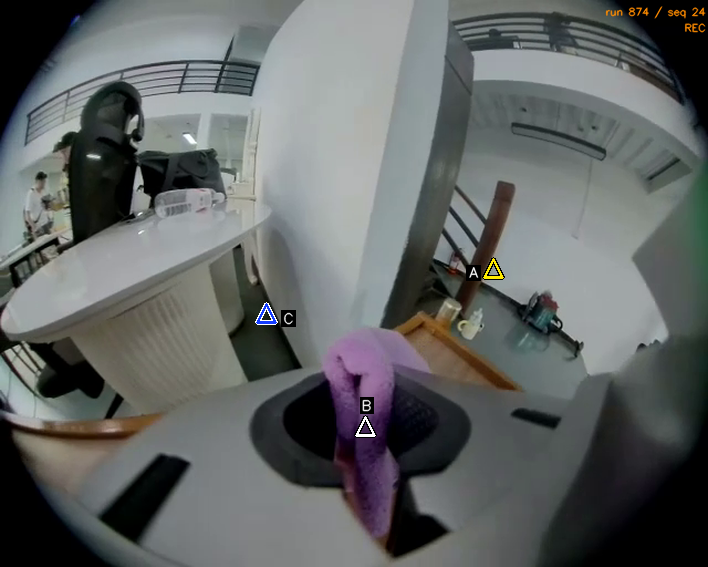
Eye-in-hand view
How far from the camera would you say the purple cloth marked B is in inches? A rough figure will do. That's 3 in.
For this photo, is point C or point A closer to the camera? The nearer one is point C.
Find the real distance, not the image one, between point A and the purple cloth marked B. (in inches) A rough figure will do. It comes to 117 in.
